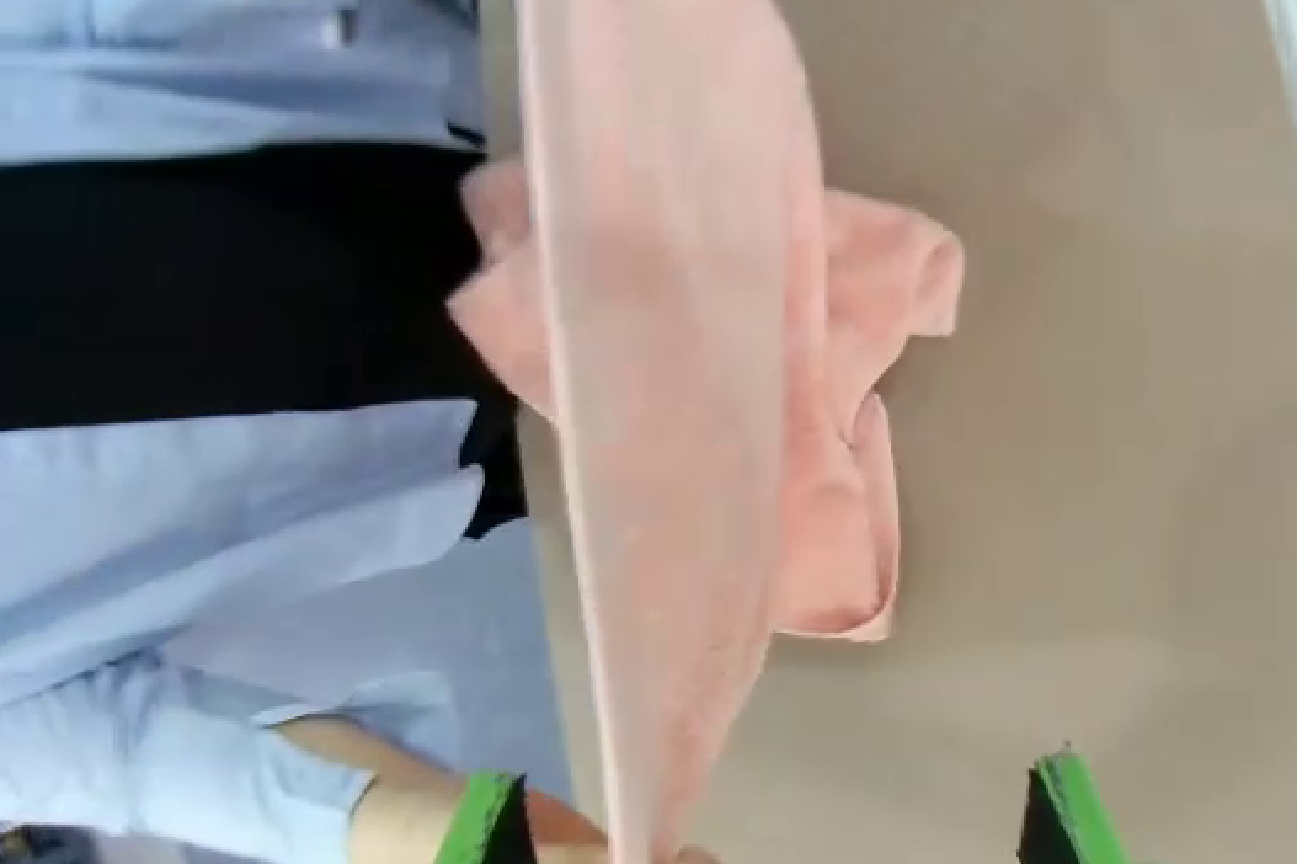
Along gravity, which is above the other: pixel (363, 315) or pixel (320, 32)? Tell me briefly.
It's pixel (320, 32).
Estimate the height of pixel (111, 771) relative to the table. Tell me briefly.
Its height is 36.4 centimeters.
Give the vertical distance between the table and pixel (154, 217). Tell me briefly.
It's 28.8 centimeters up.
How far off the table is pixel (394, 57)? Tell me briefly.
Its height is 12.1 centimeters.
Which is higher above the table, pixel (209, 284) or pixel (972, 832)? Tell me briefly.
It's pixel (209, 284).
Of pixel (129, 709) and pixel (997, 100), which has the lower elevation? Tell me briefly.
It's pixel (997, 100).
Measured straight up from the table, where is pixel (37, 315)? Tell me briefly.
It's 36.8 centimeters up.
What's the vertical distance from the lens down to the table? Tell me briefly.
The camera is at 57.2 centimeters.
